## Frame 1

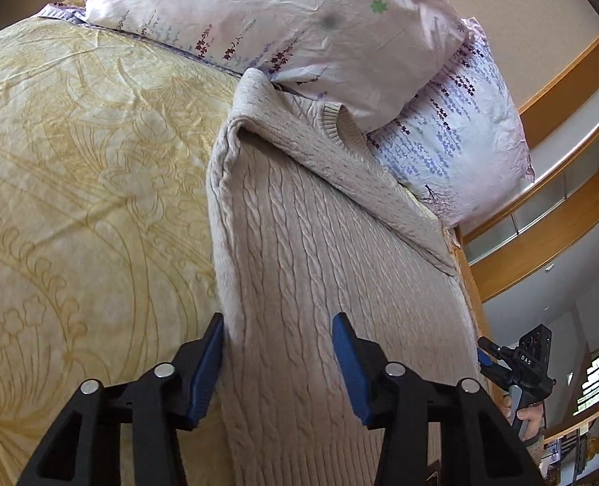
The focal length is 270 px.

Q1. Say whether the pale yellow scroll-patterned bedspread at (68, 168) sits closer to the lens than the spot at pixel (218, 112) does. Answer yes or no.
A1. yes

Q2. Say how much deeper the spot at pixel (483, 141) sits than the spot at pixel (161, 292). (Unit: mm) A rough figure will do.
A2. 320 mm

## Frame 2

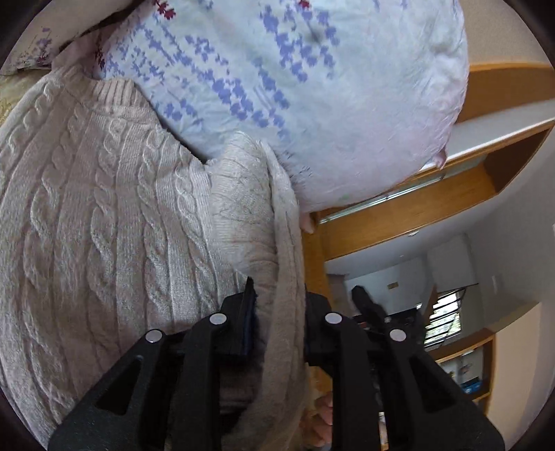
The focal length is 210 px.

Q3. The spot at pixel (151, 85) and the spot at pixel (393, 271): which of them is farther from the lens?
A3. the spot at pixel (393, 271)

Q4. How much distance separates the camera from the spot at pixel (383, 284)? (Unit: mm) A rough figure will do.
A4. 2640 mm

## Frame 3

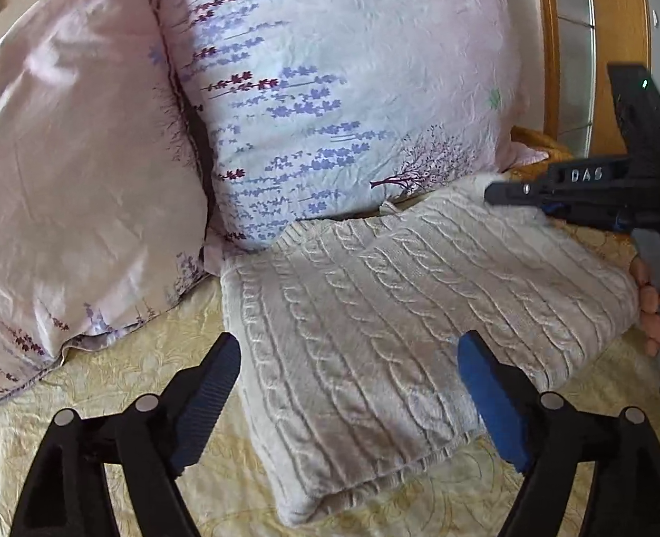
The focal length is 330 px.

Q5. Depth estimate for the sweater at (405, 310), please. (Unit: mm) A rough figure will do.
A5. 179 mm

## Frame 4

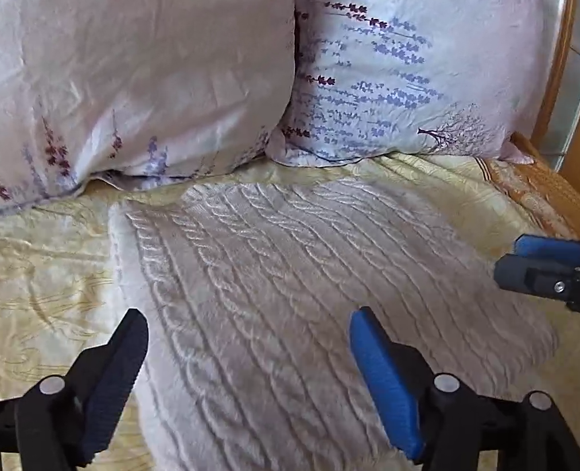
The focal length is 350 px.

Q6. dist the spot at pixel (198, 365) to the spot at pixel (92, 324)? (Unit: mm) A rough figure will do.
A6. 109 mm

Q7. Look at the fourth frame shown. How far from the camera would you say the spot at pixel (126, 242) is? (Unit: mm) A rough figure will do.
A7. 204 mm

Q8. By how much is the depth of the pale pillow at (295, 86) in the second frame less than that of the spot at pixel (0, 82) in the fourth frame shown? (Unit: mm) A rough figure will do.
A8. 44 mm

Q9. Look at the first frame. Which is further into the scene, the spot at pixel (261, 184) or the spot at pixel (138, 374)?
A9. the spot at pixel (261, 184)

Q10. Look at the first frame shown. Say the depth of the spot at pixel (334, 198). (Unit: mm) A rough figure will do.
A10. 269 mm

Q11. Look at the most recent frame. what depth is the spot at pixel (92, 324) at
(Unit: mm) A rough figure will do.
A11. 195 mm

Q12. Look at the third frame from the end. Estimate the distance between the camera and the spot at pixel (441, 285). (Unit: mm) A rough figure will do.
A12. 2210 mm

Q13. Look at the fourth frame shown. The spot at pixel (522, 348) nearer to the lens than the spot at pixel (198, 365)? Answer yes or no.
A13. no

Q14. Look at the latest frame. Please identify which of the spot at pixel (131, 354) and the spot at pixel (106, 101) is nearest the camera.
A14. the spot at pixel (131, 354)

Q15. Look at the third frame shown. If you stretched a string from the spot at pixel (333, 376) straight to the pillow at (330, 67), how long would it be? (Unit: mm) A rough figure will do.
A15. 240 mm

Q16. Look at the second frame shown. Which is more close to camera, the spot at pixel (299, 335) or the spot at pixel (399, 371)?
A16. the spot at pixel (399, 371)

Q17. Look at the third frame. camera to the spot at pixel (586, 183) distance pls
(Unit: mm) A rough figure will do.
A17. 129 mm

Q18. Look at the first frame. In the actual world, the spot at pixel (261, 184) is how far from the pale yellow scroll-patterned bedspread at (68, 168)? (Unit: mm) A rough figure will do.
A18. 136 mm

